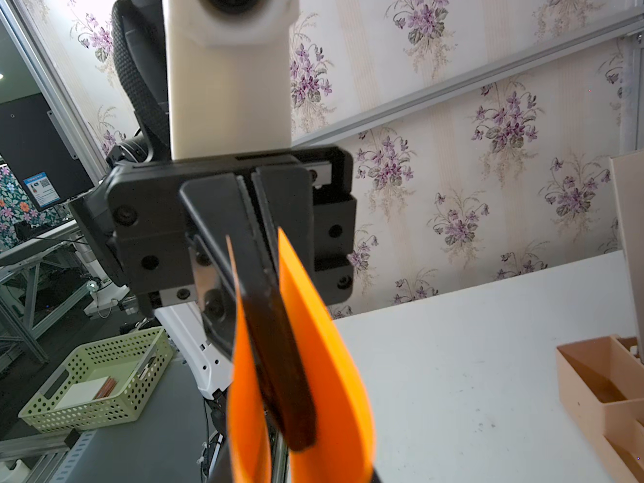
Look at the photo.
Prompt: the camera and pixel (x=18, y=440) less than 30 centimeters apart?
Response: no

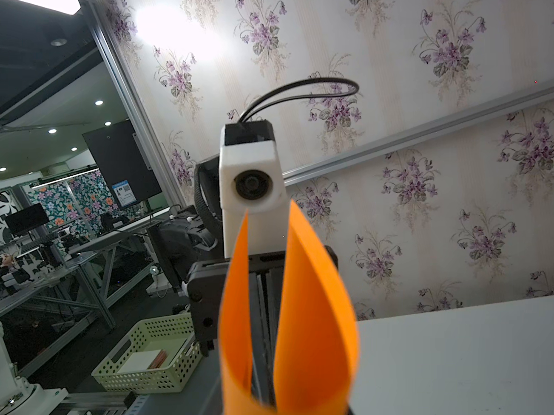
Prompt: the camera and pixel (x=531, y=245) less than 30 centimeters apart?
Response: no

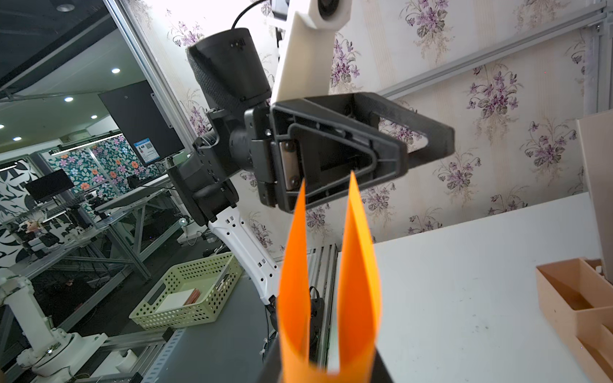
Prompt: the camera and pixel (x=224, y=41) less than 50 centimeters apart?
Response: yes

